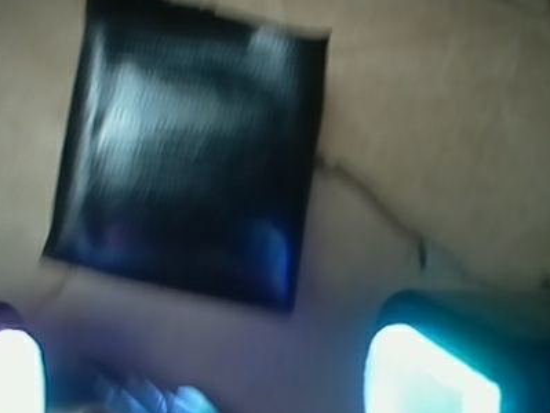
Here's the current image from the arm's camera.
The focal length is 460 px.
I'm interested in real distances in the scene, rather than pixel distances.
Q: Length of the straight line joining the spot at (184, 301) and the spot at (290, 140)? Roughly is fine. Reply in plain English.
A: Somewhere around 0.04 metres.
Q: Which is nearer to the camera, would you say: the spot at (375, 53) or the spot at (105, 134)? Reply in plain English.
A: The spot at (105, 134) is nearer.
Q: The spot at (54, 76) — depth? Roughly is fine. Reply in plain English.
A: Its depth is about 0.09 metres.
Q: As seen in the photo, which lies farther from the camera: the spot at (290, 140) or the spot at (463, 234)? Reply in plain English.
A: That's the spot at (463, 234).
